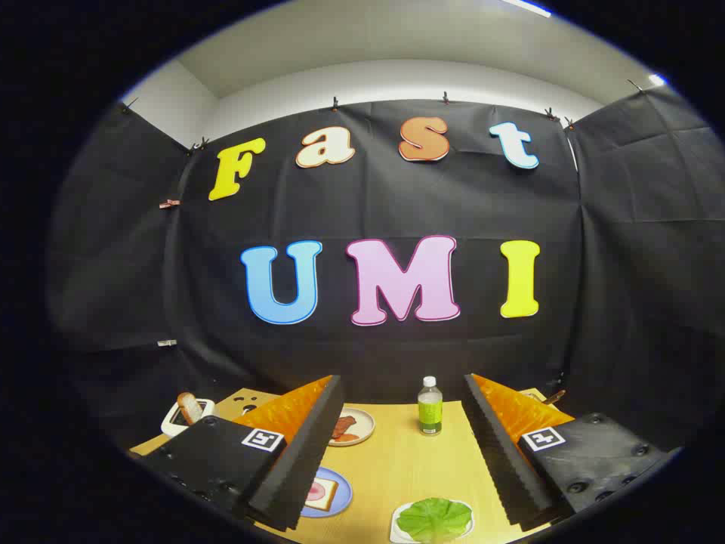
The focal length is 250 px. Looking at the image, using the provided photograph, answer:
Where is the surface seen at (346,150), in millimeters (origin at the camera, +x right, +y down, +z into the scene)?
(-86, -554, 884)

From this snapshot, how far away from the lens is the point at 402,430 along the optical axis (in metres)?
0.553

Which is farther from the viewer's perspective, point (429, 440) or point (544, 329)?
point (544, 329)

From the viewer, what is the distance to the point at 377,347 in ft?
2.638

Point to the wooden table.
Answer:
[402, 469]

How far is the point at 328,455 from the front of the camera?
17.86 inches

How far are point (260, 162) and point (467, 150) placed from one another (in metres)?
0.879

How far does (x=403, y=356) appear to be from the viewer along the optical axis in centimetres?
79.1

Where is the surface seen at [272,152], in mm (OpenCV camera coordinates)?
(-423, -598, 925)

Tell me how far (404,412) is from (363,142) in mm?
1131

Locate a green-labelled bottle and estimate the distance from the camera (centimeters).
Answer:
[429,407], 49.2 centimeters

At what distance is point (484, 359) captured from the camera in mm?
755

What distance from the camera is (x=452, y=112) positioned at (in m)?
0.849

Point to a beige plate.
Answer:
(359, 428)

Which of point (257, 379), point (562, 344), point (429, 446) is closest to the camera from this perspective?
point (429, 446)

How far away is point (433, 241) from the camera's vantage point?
0.795m

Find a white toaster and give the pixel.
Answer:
[177, 420]

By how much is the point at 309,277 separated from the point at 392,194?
44.2cm

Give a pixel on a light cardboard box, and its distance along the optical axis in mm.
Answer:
(245, 401), 747 mm

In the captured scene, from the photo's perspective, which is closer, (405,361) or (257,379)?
(405,361)

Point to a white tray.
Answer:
[396, 534]

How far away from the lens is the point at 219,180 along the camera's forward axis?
959 mm

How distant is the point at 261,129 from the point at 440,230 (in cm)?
102.3
